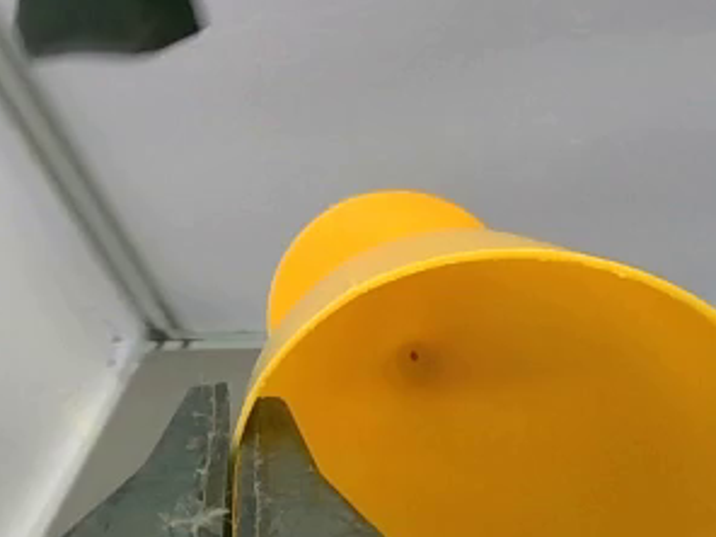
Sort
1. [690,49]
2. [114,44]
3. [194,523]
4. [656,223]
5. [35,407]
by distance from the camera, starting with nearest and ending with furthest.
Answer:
[194,523], [114,44], [690,49], [656,223], [35,407]

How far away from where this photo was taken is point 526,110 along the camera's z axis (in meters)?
0.667

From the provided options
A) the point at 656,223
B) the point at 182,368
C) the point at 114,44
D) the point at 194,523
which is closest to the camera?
the point at 194,523

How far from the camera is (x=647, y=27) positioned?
0.607m

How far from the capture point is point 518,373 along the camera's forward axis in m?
0.191

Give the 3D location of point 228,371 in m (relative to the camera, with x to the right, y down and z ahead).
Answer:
(-0.112, 0.089, 0.808)

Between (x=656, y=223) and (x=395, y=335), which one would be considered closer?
(x=395, y=335)

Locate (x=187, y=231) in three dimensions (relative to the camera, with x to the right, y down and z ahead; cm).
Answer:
(-15.3, -3.3, 83.5)

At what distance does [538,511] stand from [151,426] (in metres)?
0.644

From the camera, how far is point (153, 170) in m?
0.796

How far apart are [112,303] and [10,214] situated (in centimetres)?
14.8

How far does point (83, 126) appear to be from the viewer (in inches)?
30.72

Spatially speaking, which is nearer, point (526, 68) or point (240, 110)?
point (526, 68)

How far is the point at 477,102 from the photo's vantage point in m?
0.672

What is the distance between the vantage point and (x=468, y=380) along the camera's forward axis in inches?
7.85

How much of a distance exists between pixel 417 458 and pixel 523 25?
0.478 m

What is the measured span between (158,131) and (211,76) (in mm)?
81

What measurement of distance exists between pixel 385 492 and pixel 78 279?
2.262ft

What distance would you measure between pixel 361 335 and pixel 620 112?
502 mm

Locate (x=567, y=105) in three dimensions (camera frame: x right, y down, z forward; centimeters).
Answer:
(13.7, -10.8, 65.7)

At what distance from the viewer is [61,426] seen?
2.619ft

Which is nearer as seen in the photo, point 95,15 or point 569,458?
point 569,458

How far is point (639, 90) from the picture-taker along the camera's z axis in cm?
63.7
